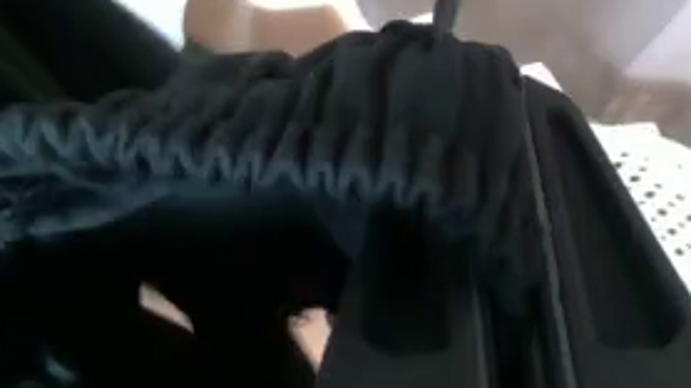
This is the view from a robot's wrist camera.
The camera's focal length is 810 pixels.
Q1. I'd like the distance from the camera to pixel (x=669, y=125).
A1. Roughly 51.8 in.

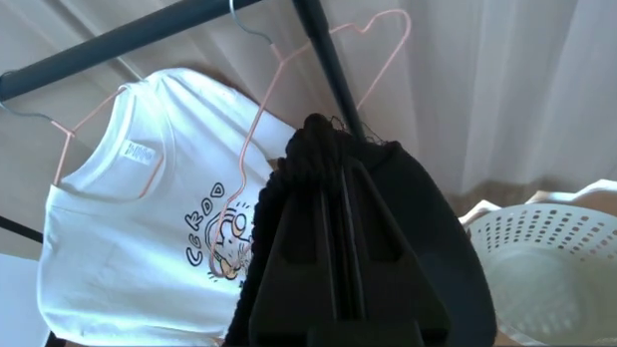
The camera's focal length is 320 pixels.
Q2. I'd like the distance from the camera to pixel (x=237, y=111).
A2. Roughly 25.1 in.

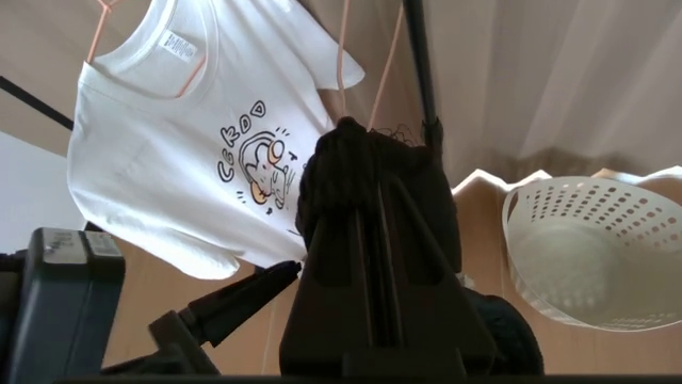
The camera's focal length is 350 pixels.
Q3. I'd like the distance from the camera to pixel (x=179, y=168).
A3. Roughly 21.5 in.

